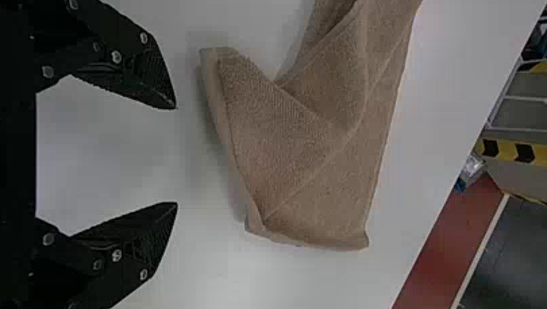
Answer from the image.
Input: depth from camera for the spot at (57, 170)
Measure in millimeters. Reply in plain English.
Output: The spot at (57, 170) has a depth from the camera of 210mm.
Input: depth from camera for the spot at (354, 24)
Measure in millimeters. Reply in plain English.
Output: The spot at (354, 24) has a depth from the camera of 262mm.
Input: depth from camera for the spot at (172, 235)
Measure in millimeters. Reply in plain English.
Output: The spot at (172, 235) has a depth from the camera of 256mm.
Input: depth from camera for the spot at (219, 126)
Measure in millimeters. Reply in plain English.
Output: The spot at (219, 126) has a depth from the camera of 240mm.
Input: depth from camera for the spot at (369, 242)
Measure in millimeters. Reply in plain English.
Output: The spot at (369, 242) has a depth from the camera of 362mm.
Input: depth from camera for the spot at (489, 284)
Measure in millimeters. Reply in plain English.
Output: The spot at (489, 284) has a depth from the camera of 2616mm.
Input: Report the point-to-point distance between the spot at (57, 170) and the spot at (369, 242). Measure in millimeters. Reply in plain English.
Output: A string stretched from the spot at (57, 170) to the spot at (369, 242) would measure 327mm.
